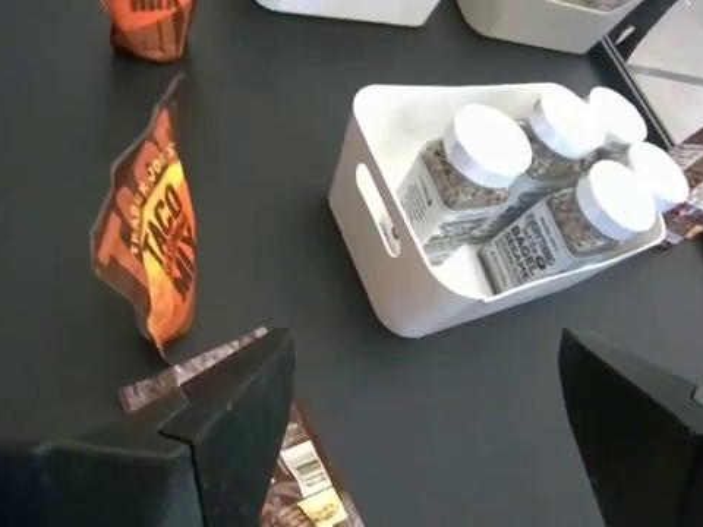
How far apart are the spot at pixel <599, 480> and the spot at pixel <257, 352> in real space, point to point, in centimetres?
About 6.7 centimeters.
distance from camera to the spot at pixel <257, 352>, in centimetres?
About 9.1 centimeters.
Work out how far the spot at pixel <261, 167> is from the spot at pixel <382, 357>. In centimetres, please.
About 15.1 centimeters.
